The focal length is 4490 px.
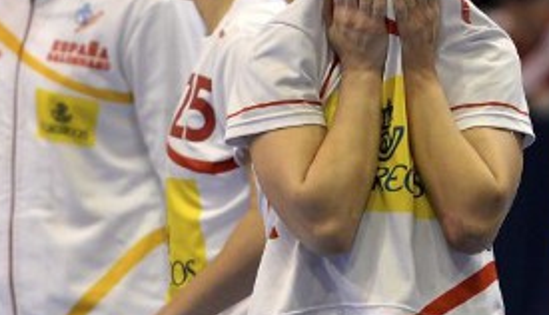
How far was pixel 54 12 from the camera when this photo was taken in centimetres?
1020

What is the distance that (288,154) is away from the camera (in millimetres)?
7326

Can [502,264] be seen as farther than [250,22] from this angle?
Yes

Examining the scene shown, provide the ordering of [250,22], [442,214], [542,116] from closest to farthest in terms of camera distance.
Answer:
[442,214] → [250,22] → [542,116]

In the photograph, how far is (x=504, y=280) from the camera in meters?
20.4

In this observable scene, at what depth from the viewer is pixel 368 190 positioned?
288 inches

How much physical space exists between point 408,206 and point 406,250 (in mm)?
77

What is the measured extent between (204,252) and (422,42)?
174cm

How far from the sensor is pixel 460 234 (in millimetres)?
7321

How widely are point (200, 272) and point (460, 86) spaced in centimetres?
141

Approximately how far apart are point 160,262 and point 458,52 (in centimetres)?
253

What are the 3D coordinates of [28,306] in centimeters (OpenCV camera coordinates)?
(-55, 33, 1000)

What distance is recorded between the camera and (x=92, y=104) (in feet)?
32.8

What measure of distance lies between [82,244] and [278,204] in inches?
105

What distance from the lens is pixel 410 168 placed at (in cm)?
740

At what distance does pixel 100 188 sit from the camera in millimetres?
9996

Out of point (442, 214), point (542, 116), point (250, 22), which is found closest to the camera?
point (442, 214)

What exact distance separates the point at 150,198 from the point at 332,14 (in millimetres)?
2546

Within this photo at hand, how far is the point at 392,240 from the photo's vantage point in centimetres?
739

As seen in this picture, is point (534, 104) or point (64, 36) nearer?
point (64, 36)

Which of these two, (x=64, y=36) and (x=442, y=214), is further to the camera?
(x=64, y=36)

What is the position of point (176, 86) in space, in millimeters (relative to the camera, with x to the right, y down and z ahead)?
(-215, -156, 9864)

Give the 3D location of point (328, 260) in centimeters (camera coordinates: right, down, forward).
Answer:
(9, 17, 744)
